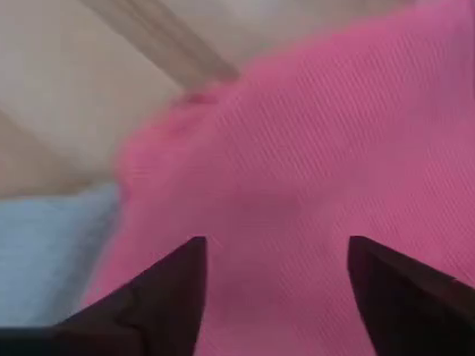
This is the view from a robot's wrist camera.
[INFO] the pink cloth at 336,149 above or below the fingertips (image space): above
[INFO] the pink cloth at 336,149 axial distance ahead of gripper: 0.03 m
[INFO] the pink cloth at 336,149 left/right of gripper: right
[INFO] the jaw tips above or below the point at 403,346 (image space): above
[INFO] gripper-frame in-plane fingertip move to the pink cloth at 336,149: right: 0.02 m; up: 0.02 m
